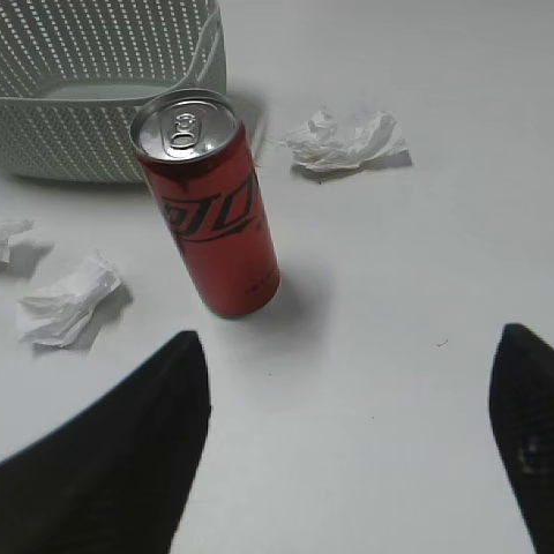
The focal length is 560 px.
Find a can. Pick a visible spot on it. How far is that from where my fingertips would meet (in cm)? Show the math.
Where the fingertips would meet: pixel (352, 374), depth ≈ 12.1 cm
Can: pixel (189, 141), depth ≈ 28.0 cm
Forward = object depth − fingertip depth = 28.0 − 12.1 = 15.9 cm
Right of the fingertips ≈ -8.2 cm
Down from the fingertips ≈ -8.2 cm
Distance = √(forward² + right² + down²) = √(15.9² + (-8.2)² + (-8.2)²) = 19.7 cm
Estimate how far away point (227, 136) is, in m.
0.283
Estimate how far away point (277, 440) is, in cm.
33.4
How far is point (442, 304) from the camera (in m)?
0.386
